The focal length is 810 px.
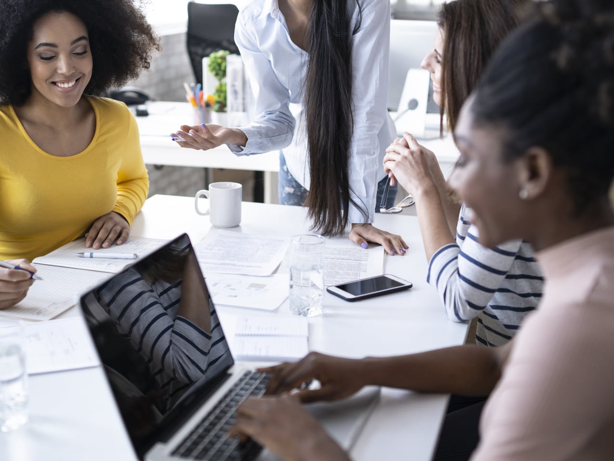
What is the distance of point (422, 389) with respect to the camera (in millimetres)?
1176

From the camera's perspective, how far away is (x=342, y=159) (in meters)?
2.10

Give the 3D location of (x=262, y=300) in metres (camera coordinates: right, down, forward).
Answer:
(-0.08, 0.13, 1.54)

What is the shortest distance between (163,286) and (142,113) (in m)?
2.39

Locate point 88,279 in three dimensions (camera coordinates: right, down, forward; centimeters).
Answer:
(-44, 10, 164)

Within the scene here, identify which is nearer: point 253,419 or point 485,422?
point 485,422

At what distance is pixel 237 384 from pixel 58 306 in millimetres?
480

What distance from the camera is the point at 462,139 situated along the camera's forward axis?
0.84 metres

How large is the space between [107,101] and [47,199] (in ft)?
1.20

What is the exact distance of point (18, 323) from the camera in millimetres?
1370

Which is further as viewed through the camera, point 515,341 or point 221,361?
point 221,361

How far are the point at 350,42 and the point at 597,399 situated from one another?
153 cm

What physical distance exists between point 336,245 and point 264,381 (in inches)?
29.2

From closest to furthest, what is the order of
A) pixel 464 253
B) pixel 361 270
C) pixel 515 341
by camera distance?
pixel 515 341
pixel 464 253
pixel 361 270

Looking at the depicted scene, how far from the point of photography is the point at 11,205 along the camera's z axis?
72.4 inches

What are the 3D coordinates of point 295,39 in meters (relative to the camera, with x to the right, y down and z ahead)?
(-0.03, -0.53, 2.26)

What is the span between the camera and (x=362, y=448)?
1043 mm

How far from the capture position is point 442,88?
1532 mm

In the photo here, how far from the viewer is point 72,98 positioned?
6.28ft

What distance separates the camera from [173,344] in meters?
1.16

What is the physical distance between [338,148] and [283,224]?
0.24 metres

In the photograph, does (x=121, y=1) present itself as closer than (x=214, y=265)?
No

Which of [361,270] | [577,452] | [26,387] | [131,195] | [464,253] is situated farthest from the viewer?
[131,195]
